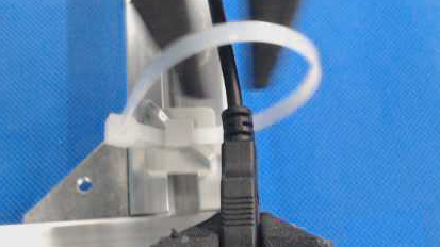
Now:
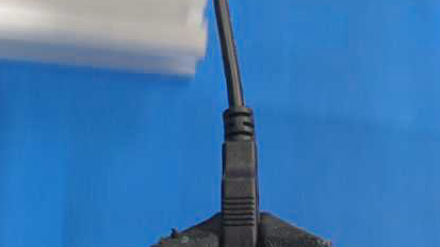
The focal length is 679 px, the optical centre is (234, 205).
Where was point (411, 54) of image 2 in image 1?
out of view
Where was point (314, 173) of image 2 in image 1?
out of view
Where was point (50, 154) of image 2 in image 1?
out of view
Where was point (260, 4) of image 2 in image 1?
[301, 202]
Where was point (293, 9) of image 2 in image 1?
[343, 198]
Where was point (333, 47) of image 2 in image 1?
[403, 234]
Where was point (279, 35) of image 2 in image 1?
[332, 234]
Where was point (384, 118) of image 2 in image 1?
out of view
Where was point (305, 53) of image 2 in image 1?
out of view
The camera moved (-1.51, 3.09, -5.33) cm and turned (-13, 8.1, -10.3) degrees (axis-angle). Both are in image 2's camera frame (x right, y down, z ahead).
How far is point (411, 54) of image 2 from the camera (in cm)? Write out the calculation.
Match in image 1: out of view, so can't triangulate
Depth ≈ 28.6 cm
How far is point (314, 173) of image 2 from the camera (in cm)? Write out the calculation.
Match in image 1: out of view, so can't triangulate
Depth ≈ 26.2 cm
